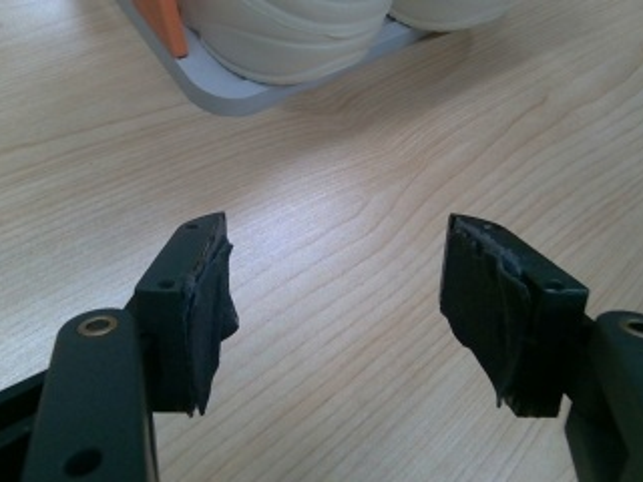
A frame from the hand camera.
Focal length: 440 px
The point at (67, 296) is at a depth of 15 cm.
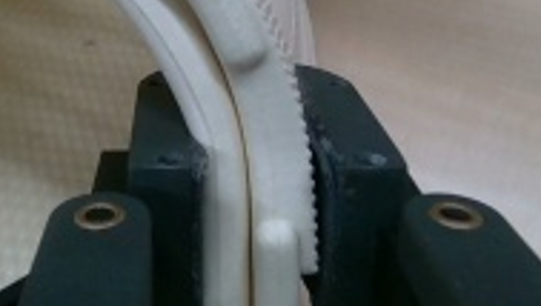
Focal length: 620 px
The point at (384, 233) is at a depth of 8 cm.
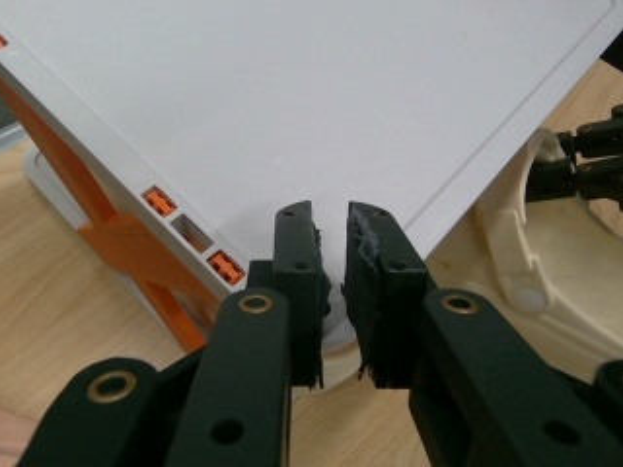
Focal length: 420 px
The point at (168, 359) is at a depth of 25 cm.
